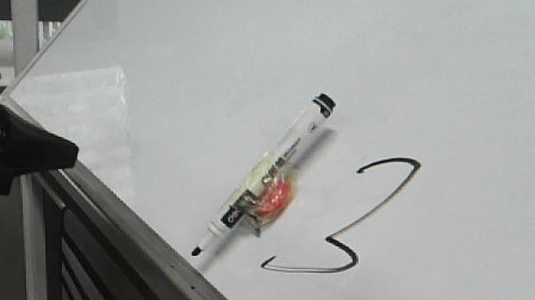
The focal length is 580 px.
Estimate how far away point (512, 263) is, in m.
0.274
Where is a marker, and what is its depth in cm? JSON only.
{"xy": [238, 205], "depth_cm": 38.3}
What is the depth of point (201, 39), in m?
0.590
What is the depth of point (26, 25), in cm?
97.7
